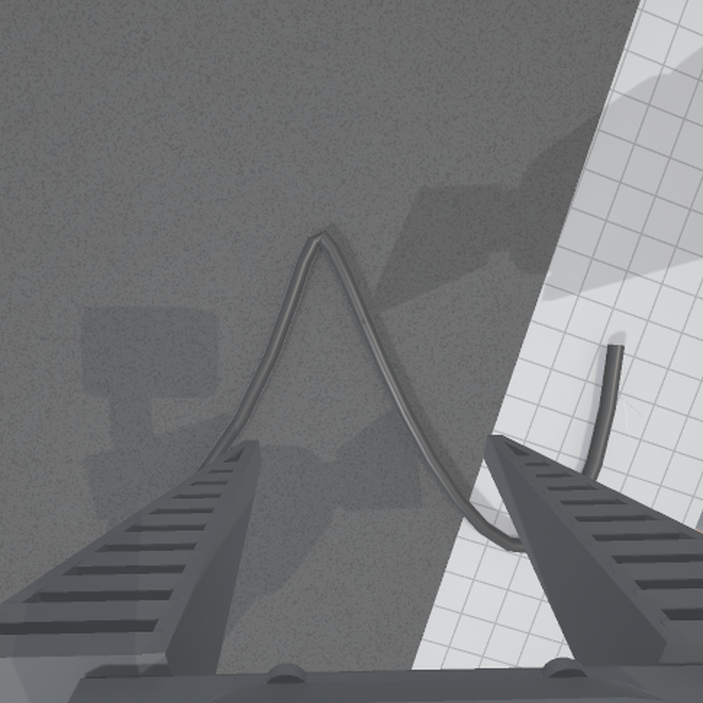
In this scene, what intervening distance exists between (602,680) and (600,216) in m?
0.200

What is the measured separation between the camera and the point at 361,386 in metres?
0.188

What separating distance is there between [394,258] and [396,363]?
4.8 cm

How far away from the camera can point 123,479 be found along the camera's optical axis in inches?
7.13

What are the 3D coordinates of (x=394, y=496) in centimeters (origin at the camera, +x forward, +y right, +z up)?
(19.1, 2.1, -7.0)

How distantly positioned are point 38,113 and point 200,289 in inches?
3.93

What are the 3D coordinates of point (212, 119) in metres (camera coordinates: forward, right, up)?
(0.180, -0.061, 0.101)

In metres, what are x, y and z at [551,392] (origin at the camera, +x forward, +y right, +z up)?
(0.197, 0.096, -0.020)

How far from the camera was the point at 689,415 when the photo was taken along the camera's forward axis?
20.3 cm

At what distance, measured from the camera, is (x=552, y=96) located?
0.628ft

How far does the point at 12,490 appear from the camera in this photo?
0.178 m

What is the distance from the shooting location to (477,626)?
19.8 cm

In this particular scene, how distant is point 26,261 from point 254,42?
0.138m

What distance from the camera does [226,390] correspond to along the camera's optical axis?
184 mm

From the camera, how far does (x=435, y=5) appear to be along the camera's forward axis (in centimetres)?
18.6

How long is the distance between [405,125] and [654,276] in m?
0.137

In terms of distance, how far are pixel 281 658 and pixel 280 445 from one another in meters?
0.106

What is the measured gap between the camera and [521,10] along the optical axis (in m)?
0.189
